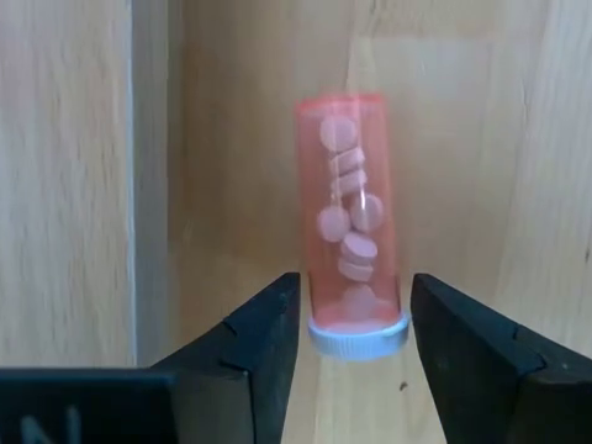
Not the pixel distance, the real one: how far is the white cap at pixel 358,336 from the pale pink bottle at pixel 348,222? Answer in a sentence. The vector from the white cap at pixel 358,336 to the pale pink bottle at pixel 348,222 has a length of 3.0 centimeters.
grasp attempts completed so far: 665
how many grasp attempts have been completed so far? 665 grasp attempts have been completed so far.
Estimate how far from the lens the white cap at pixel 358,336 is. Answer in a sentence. The white cap at pixel 358,336 appears at a camera distance of 9.7 centimeters.
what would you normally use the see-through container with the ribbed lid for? it's normally used for storing pills or tablets.
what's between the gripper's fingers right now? the capped end of a pill bottle
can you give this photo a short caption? robot gripper reaching for a pill bottle
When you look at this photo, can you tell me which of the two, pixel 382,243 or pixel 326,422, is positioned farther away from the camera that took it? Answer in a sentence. Of the two, pixel 382,243 and pixel 326,422, the farther is pixel 326,422.
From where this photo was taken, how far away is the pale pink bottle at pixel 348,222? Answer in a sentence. The image puts the pale pink bottle at pixel 348,222 at a depth of 10.7 centimeters.
